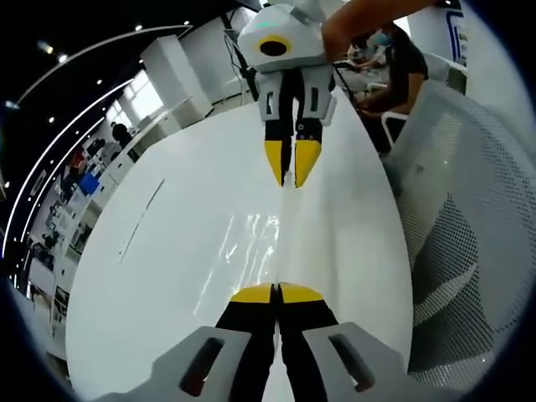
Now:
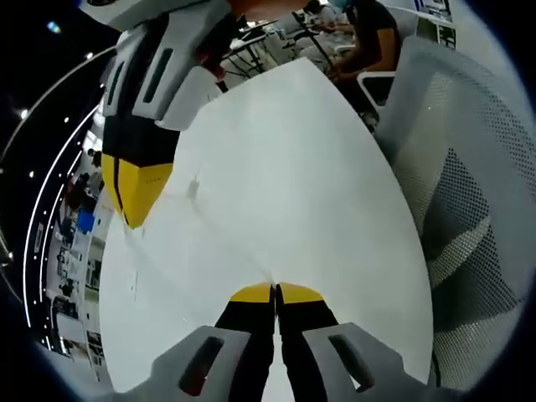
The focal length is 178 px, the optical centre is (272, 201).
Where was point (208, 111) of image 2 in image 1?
[238, 114]
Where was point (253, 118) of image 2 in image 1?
hidden
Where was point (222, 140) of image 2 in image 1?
[247, 141]
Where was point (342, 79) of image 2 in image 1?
[366, 116]
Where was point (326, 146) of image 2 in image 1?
[339, 165]
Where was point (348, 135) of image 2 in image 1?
[361, 160]
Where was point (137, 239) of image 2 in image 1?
[140, 210]
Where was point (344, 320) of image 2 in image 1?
hidden
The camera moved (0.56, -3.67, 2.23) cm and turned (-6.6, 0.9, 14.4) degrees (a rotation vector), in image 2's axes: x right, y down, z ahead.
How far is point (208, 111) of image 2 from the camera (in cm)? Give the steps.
Same point in image 1: (238, 114)
Lens distortion: too large to triangulate
Depth ≈ 57.9 cm
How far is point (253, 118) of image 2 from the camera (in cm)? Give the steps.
Same point in image 1: hidden, so can't triangulate
Depth ≈ 39.3 cm
